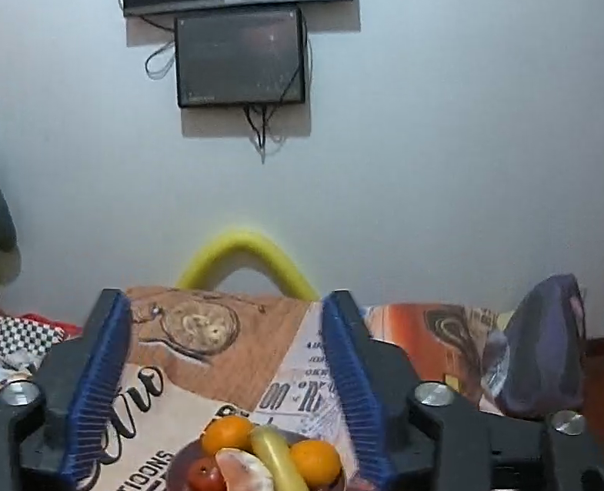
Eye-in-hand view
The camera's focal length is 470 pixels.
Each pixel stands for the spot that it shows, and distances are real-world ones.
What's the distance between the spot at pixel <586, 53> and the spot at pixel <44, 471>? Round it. Around 1.77 meters, point to point.
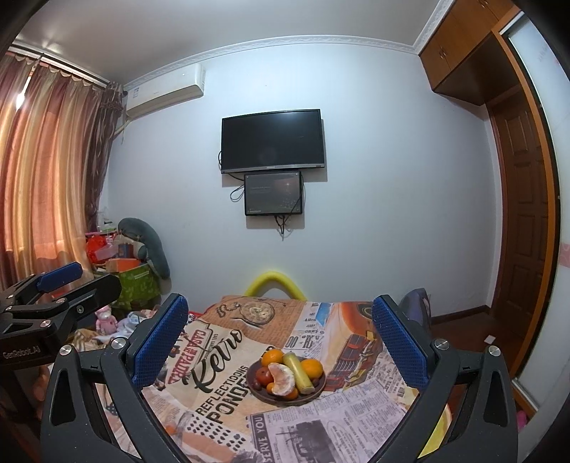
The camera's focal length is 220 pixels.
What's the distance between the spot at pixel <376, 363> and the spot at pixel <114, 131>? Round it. Around 2.73 meters, point to point.
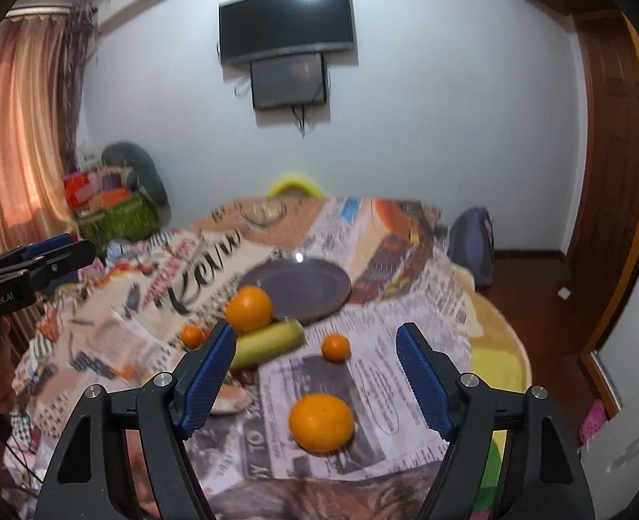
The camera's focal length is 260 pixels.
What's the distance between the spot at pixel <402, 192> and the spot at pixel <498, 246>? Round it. Around 0.84 meters, point to point.
